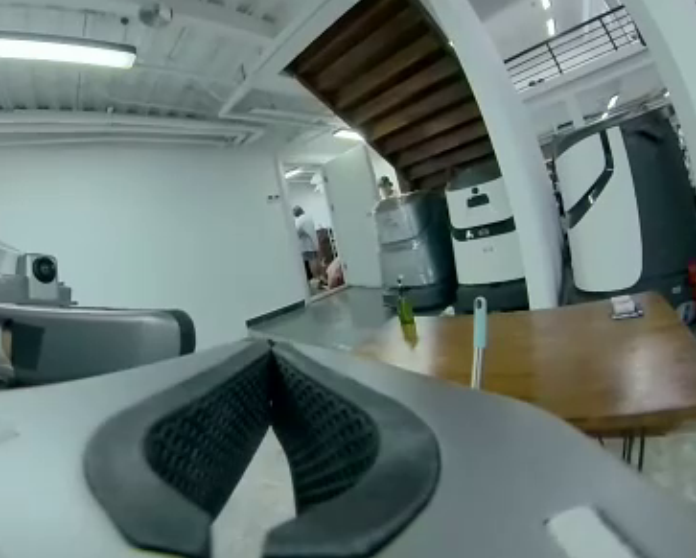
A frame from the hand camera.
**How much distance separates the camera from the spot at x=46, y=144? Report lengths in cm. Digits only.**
157

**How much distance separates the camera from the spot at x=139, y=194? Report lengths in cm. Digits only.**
232

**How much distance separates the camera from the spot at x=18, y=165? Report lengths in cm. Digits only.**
141

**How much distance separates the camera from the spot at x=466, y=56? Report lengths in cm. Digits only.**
122

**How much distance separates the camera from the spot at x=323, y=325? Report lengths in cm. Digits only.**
308

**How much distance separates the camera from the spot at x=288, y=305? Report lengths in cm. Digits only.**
373

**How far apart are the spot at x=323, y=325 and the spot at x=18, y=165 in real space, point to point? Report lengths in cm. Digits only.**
343

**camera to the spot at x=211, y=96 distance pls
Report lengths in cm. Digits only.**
236

